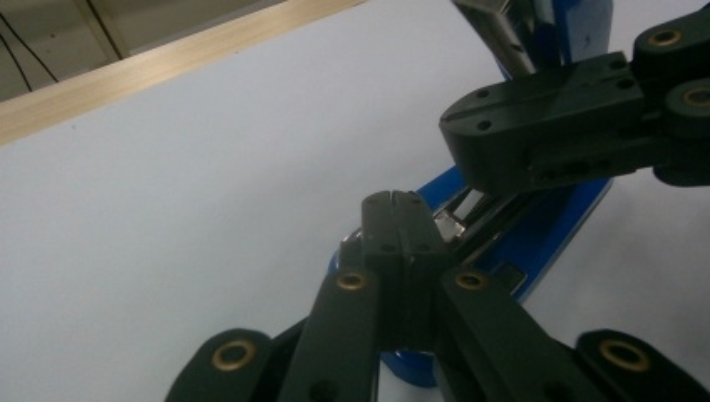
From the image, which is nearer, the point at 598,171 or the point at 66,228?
the point at 598,171

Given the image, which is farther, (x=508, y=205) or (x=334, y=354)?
(x=508, y=205)

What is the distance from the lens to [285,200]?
16.6cm

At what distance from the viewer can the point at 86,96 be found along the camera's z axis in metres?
0.266

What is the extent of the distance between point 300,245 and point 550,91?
10.4 cm

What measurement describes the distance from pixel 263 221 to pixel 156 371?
0.066 metres

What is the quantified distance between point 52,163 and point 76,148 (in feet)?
0.043

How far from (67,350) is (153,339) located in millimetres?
29

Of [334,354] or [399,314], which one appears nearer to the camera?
[334,354]

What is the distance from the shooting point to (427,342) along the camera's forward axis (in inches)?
2.77

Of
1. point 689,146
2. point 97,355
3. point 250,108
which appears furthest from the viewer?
point 250,108

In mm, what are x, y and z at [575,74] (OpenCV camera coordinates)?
(50, -29, 81)

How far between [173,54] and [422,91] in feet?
0.718

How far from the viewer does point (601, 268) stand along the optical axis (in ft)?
0.451

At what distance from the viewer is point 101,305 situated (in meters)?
0.135

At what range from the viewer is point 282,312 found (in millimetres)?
131

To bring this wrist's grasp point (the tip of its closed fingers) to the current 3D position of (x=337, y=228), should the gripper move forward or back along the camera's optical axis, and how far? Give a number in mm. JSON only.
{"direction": "forward", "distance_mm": 41}

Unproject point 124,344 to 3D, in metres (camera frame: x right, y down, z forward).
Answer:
(-0.080, 0.050, 0.125)

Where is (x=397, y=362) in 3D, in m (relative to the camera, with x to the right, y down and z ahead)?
(0.013, 0.050, 0.113)

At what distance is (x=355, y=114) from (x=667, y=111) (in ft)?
0.501

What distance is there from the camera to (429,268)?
66 mm

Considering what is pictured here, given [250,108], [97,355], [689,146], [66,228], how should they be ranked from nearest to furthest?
[689,146] < [97,355] < [66,228] < [250,108]

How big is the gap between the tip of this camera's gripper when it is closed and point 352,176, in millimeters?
64

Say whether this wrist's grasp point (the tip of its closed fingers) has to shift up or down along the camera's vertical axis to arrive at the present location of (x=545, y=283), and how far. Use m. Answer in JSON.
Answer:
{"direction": "down", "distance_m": 0.023}

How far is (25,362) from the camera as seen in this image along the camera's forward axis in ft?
0.402

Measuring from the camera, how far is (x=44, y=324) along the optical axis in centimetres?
13.1

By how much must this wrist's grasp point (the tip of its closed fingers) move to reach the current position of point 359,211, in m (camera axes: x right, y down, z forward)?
(-0.008, -0.003, 0.046)
